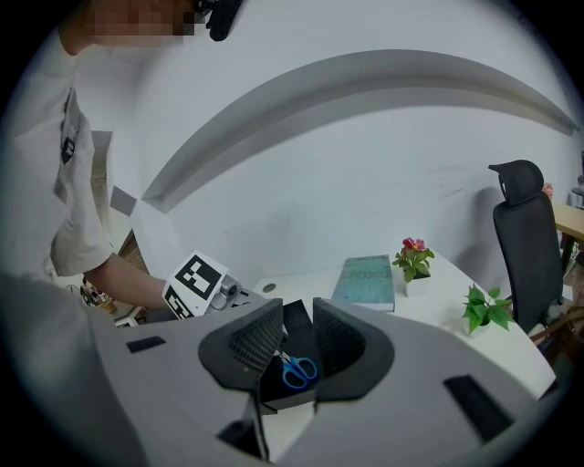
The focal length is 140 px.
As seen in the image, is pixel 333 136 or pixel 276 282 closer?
pixel 333 136

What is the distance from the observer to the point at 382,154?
1.301 ft

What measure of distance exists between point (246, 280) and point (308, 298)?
43.1cm

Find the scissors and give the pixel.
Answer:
[297, 368]

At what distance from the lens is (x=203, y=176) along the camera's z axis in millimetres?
606

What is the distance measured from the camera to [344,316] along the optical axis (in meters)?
0.075

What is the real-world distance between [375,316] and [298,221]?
0.492m

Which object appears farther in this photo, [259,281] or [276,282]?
[259,281]

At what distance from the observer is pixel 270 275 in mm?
675

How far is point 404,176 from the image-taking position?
0.396 m

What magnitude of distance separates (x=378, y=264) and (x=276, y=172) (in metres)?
0.506

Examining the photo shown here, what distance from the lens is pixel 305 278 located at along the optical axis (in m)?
0.571

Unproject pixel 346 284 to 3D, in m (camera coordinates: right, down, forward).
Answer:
(0.166, 0.163, 0.405)

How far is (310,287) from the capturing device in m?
0.500

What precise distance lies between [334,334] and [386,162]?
0.541 metres

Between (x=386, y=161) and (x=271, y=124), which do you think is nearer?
(x=386, y=161)

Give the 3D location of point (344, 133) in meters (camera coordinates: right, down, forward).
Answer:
(0.179, -0.348, 0.410)

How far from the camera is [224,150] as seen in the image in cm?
53.6
